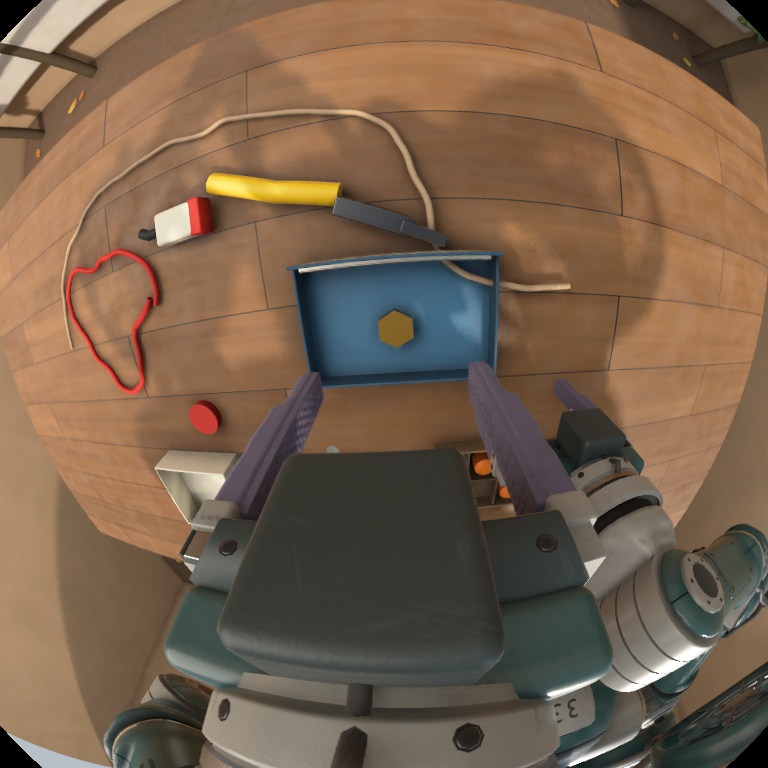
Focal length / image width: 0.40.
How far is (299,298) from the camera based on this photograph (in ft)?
0.86

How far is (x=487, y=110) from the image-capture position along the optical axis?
0.643ft

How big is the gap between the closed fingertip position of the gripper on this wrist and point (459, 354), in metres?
0.15

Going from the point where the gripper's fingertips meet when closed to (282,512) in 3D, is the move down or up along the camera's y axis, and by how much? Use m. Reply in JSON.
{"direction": "down", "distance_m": 0.020}

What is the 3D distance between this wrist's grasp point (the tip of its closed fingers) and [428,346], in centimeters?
14.0

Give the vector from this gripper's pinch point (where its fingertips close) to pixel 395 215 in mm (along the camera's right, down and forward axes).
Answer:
(4, -137, 62)

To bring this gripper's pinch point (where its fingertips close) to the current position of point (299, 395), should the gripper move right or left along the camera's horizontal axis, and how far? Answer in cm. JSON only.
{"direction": "left", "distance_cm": 4.6}

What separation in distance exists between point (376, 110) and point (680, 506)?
87.6 centimetres

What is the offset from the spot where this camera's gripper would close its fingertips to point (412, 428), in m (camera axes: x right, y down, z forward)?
(0.026, 0.052, 0.177)

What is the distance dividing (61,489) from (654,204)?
9.381ft

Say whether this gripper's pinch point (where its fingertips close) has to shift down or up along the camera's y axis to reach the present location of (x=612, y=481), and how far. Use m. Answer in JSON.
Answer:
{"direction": "down", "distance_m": 0.053}

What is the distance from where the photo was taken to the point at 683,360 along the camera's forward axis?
288 mm

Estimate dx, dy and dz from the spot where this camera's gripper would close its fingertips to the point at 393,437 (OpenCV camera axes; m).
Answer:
(0.005, 0.063, 0.183)

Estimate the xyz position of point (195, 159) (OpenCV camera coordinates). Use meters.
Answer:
(-0.195, -0.233, 0.219)

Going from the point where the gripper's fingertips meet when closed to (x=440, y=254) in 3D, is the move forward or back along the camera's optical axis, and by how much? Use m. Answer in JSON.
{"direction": "forward", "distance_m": 0.058}

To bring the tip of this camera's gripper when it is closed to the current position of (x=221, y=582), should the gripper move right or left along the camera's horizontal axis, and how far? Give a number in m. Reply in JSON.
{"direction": "left", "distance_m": 0.038}

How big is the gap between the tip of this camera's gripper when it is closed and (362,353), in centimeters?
14.2

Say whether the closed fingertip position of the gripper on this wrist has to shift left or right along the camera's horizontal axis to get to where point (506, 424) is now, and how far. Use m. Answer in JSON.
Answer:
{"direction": "right", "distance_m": 0.039}

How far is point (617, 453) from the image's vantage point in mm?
143

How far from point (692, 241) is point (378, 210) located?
15.49 inches
